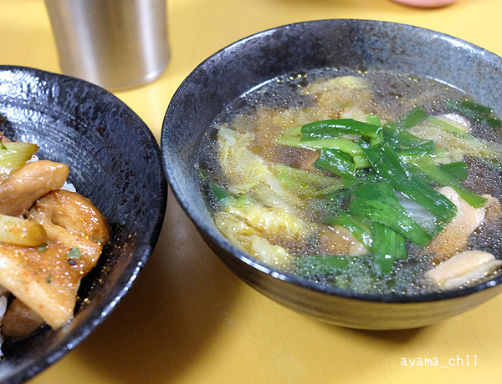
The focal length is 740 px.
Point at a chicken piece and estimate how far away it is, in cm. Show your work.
Location: (460, 224)
Edges: (434, 260), (487, 194)
Apparent span = sqrt((487 - 434)^2 + (260 - 194)^2) = 85 px
Actual span ≈ 3.4 cm
Distance from the camera = focal length * actual span / apparent span = 740 * 3.4 / 85 = 29.6 cm
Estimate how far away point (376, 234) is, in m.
0.29
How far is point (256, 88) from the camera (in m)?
0.37
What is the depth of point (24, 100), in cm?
35.5
